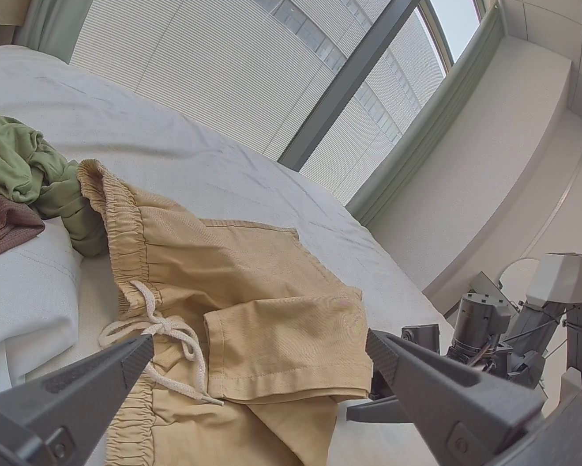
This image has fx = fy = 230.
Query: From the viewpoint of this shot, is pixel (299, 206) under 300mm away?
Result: No
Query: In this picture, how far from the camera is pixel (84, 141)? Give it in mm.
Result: 271mm
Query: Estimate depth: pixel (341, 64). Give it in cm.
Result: 127.1cm
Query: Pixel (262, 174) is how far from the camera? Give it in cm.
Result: 83.2cm
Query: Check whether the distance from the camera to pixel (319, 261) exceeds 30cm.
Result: Yes
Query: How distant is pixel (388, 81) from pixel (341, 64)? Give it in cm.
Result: 40.0cm
